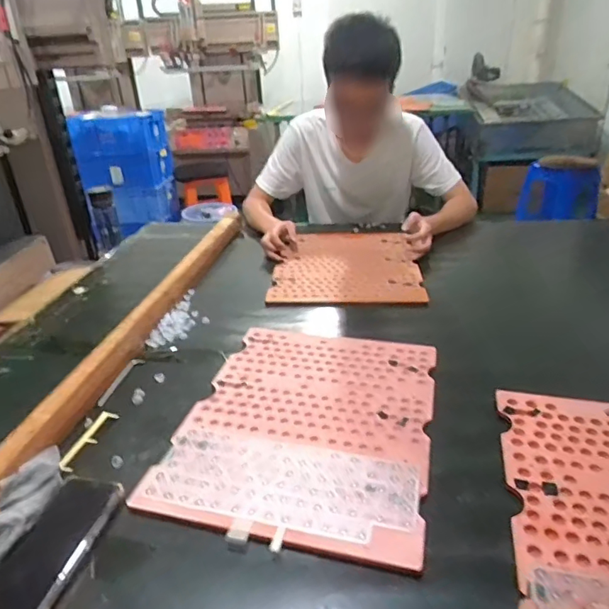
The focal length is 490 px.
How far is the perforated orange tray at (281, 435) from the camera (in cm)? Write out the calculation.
Endpoints: (127, 499), (425, 529)
Physical size ≈ 40.5 cm
Size in the image = √((425 - 127)² + (529 - 499)²) = 300 px
Distance from the camera = focal length · physical size / size in the image = 490 · 40.5 / 300 = 66.2 cm
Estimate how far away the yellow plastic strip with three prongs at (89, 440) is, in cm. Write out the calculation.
Endpoints: (112, 413), (61, 471)
Physical size ≈ 10.3 cm
Size in the image = √((112 - 61)² + (471 - 413)²) = 77 px
Distance from the camera = focal length · physical size / size in the image = 490 · 10.3 / 77 = 65.5 cm
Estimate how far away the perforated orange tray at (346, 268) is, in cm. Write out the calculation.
Endpoints: (266, 293), (427, 292)
Physical size ≈ 36.8 cm
Size in the image = √((427 - 266)² + (293 - 292)²) = 161 px
Distance from the camera = focal length · physical size / size in the image = 490 · 36.8 / 161 = 112.0 cm
